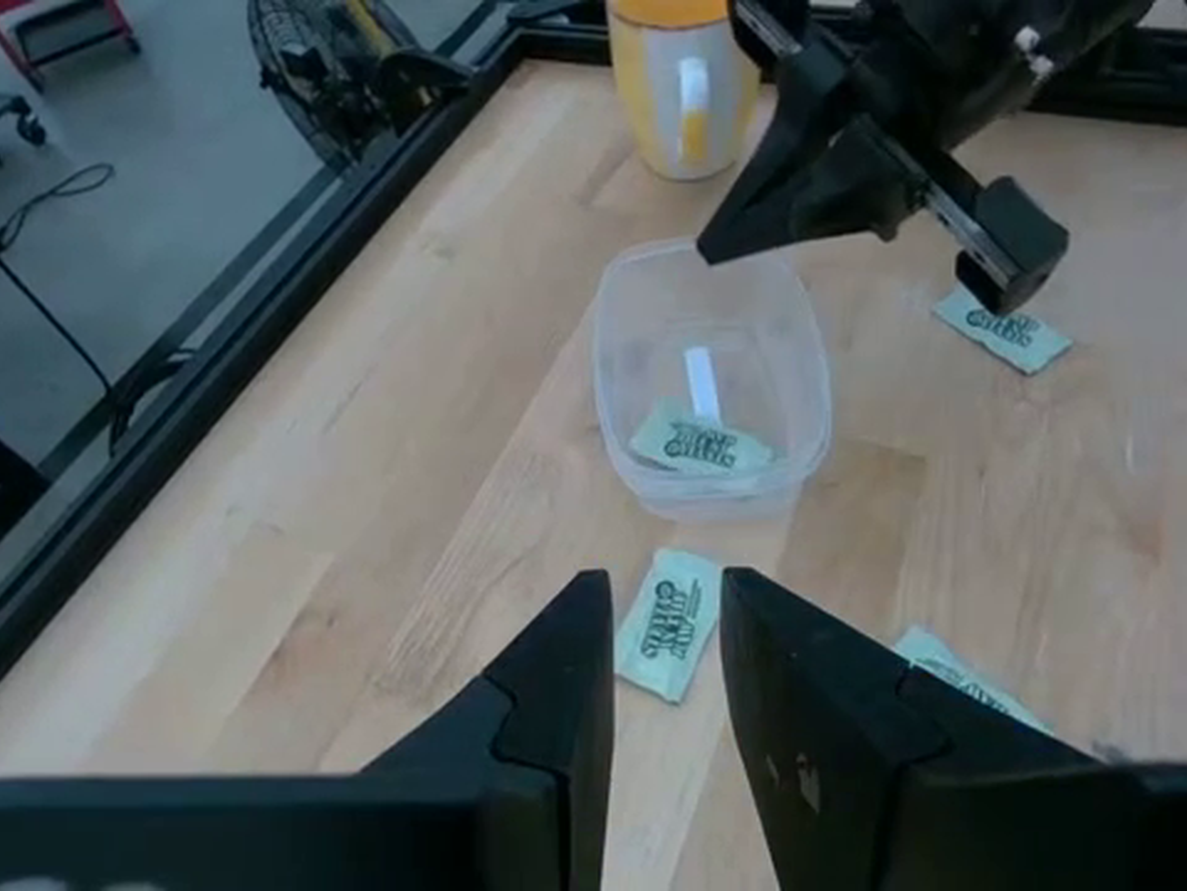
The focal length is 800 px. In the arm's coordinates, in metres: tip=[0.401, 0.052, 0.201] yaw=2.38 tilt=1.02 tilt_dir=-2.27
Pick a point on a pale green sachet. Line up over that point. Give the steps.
Pale green sachet: at (673, 615)
Spot straight below the gripper: (673, 885)
Offset right in the picture: about 0.007 m
Offset up in the picture: about 0.097 m
Picture right, in the arm's axes = (cos(yaw), sin(yaw)) = (cos(2.38), sin(2.38)) = (-0.724, 0.690)
Picture up, in the arm's axes = (-sin(yaw), cos(yaw)) = (-0.690, -0.724)
Move = offset right * picture right + offset up * picture up = 0.007 * (-0.724, 0.690) + 0.097 * (-0.690, -0.724) = (-0.072, -0.065) m
Goal = tip + move = (0.401, 0.052) + (-0.072, -0.065) = (0.329, -0.013) m
Distance to move = sqrt((-0.072)^2 + (-0.065)^2) = 0.097 m
Lined up to begin with (within 0.02 m)? 0.097 >= 0.02, so no
